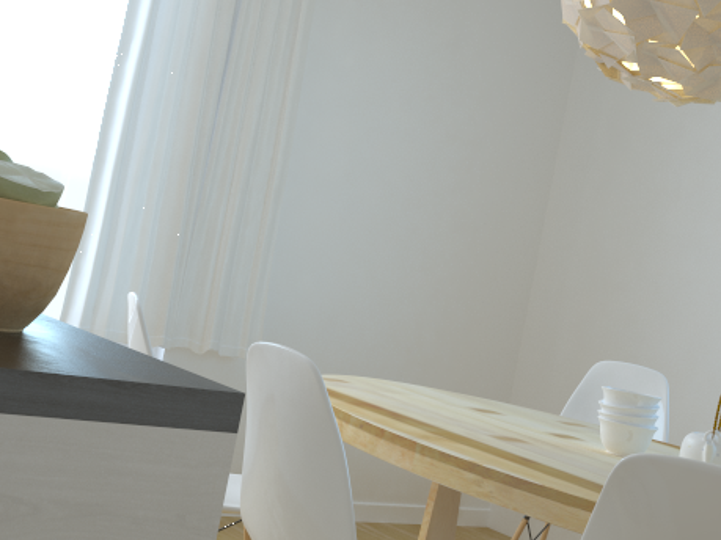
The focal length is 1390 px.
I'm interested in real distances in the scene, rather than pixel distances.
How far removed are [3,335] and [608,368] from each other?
324 cm

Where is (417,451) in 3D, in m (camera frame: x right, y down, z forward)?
(0.12, 0.38, 2.97)

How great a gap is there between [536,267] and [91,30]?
224 cm

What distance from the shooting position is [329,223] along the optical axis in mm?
5496

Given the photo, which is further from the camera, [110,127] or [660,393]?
[110,127]

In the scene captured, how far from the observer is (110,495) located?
132 centimetres

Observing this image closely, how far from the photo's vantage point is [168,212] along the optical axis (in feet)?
16.4

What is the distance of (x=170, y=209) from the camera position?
499 centimetres

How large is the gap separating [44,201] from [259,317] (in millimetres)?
3805

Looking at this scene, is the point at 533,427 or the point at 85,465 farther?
the point at 533,427

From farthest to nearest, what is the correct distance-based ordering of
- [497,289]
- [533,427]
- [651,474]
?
1. [497,289]
2. [533,427]
3. [651,474]

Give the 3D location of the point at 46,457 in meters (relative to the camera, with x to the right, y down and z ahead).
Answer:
(-0.28, 0.17, 1.28)

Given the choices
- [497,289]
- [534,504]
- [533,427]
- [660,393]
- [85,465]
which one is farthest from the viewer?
[497,289]

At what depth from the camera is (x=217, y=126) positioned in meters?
5.08

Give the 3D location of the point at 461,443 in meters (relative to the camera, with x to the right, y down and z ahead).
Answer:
(0.22, 0.38, 3.07)

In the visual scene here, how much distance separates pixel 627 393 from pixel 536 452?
1.10ft

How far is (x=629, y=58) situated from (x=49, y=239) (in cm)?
193

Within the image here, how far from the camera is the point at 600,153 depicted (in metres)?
5.89

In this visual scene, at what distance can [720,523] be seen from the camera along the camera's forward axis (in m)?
1.98

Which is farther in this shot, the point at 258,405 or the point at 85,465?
the point at 258,405

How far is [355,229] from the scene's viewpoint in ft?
18.3

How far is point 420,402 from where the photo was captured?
12.3 feet

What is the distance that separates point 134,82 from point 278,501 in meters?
2.55
